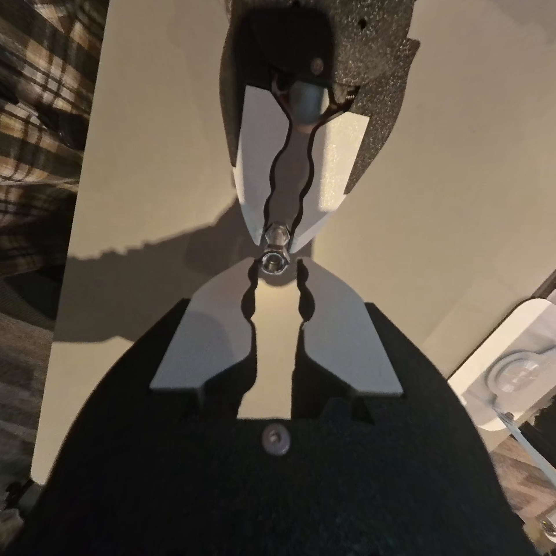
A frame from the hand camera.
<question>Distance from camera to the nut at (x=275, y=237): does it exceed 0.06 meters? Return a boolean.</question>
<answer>true</answer>
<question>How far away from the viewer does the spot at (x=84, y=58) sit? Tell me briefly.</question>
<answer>0.240 meters from the camera.</answer>
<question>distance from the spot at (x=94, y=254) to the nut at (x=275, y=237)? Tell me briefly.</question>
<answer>roughly 0.259 meters</answer>
